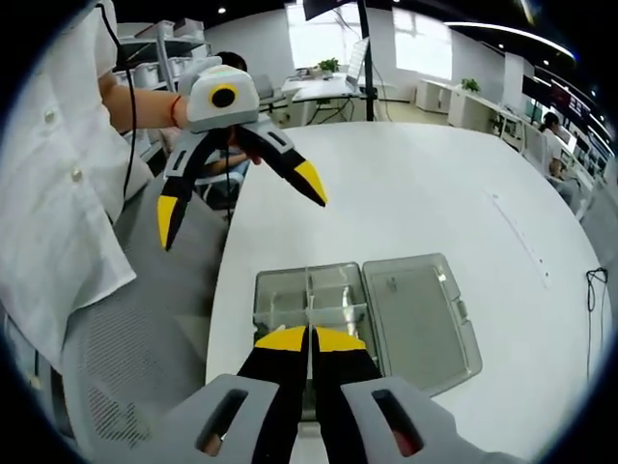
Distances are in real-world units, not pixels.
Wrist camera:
Query: Say how far the spot at pixel (291, 240) is from the spot at pixel (447, 351). Tell me briefly.
Result: approx 26.3cm
Query: Say how far the spot at pixel (163, 276) is from the spot at pixel (140, 211). Tell me briefly.
Result: approx 9.8cm
Query: Say how far the spot at pixel (435, 328) is from the spot at pixel (173, 362). Tell me briefly.
Result: approx 30.9cm
Query: How far is the spot at pixel (342, 249) from me, looking through this camera? Answer in a sentence.
Result: I'd say 29.1cm.
Query: 10cm — is the spot at pixel (435, 328) closer than that to the camera?
Result: No
Query: the depth at the spot at pixel (291, 240)? Tell me briefly.
Result: Estimated at 31.4cm.
